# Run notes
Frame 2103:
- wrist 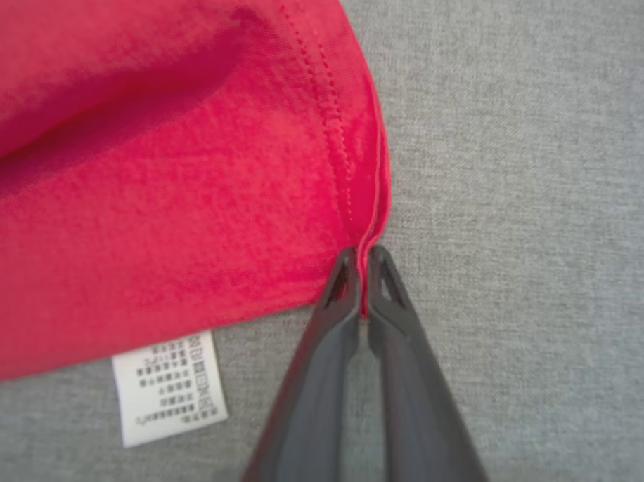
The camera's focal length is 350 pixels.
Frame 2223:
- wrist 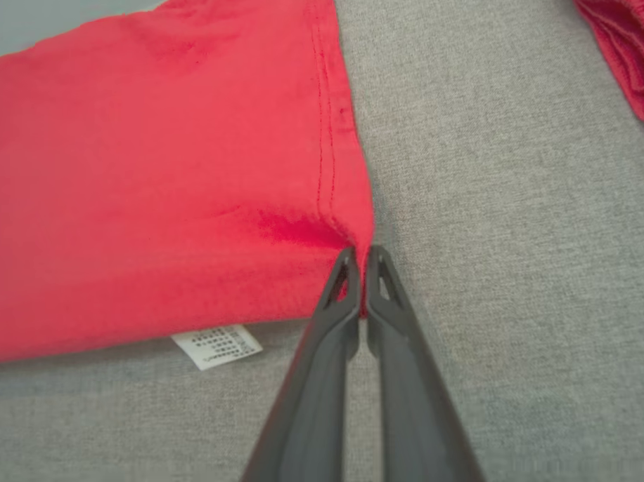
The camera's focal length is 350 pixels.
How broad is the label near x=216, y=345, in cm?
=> 1.6 cm
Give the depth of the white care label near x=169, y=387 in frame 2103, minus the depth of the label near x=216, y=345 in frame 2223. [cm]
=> -6.6 cm
